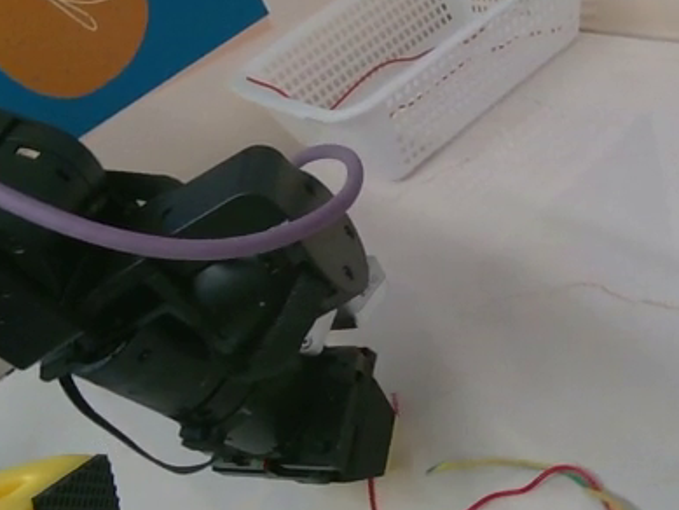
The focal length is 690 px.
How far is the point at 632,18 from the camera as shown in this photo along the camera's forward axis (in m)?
0.680

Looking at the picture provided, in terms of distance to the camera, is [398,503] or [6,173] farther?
[398,503]

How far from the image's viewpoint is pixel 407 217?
59.9 cm

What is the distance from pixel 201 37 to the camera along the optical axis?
759mm

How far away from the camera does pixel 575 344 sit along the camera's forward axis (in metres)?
0.418

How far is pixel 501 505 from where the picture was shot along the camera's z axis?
0.362 metres

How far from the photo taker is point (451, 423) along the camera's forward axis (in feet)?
1.367

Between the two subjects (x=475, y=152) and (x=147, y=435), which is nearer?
(x=147, y=435)

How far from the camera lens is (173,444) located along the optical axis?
0.514 metres

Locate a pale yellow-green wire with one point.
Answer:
(508, 467)

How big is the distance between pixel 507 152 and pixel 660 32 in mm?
225

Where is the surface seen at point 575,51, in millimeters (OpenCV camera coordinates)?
(246, -212, 691)

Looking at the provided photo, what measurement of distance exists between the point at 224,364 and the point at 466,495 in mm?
176

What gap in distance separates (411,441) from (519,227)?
19.6 cm

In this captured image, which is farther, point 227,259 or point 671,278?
point 671,278

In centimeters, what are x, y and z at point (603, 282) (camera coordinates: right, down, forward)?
(17.7, 1.8, 44.5)

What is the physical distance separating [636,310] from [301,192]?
0.844 feet

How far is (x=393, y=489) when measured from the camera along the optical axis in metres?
0.401
